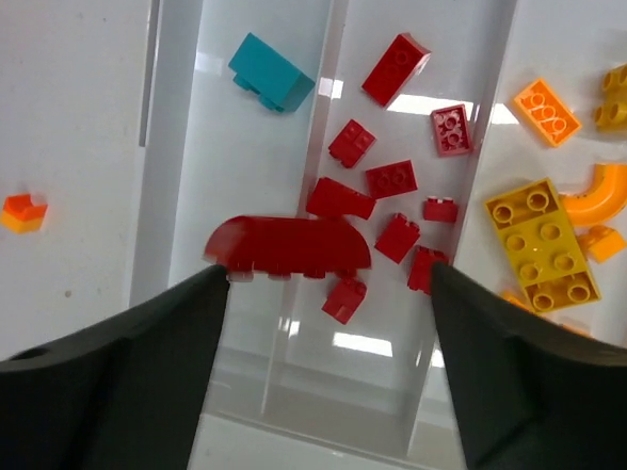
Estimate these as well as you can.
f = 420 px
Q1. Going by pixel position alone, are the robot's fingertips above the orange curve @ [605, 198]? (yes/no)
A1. no

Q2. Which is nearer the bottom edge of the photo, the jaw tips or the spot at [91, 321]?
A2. the spot at [91, 321]

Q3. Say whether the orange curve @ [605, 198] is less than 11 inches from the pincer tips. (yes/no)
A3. yes

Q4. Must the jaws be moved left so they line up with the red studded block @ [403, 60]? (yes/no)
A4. no

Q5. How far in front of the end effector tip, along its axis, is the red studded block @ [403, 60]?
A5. approx. 4.2 inches

